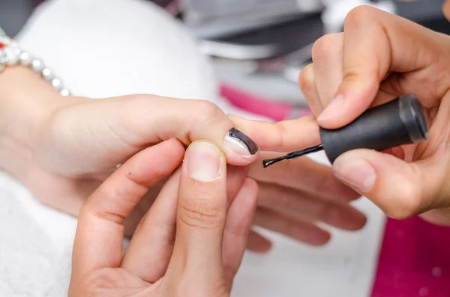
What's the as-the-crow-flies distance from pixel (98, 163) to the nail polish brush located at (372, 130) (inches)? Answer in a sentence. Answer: Measured in 3D, the distance from pixel (98, 163) to the nail polish brush located at (372, 130) is 5.4 inches.
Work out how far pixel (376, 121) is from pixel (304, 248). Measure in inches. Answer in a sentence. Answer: Measured in 3D, the distance from pixel (376, 121) to pixel (304, 248) is 6.1 inches.
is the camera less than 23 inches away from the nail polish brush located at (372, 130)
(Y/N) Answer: Y
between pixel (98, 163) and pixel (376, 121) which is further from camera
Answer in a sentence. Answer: As for pixel (98, 163) and pixel (376, 121), the farther away is pixel (98, 163).
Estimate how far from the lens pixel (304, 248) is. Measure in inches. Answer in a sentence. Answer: The camera depth at pixel (304, 248) is 16.8 inches.
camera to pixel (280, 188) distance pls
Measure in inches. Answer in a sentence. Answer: Pixel (280, 188) sits 16.0 inches from the camera.
